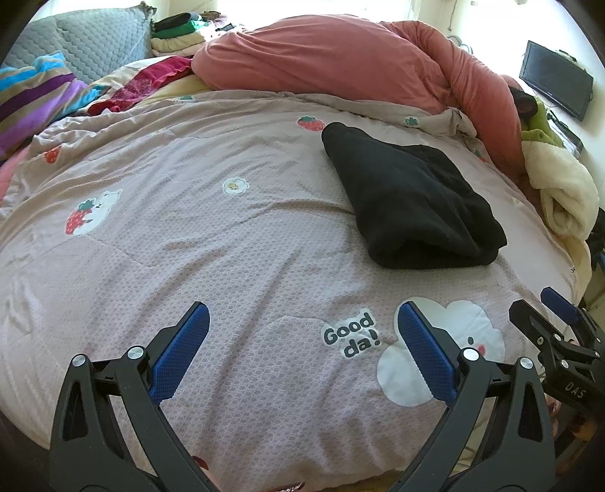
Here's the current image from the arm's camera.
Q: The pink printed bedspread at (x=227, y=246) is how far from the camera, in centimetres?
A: Estimated at 20.7 cm.
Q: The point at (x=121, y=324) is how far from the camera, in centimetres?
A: Estimated at 13.1 cm.
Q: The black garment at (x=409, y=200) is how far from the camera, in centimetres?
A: Estimated at 19.7 cm.
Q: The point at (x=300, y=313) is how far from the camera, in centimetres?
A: Estimated at 17.0 cm.
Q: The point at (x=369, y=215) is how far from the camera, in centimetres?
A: Estimated at 21.3 cm.
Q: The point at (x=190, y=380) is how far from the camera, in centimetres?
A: Estimated at 12.0 cm.
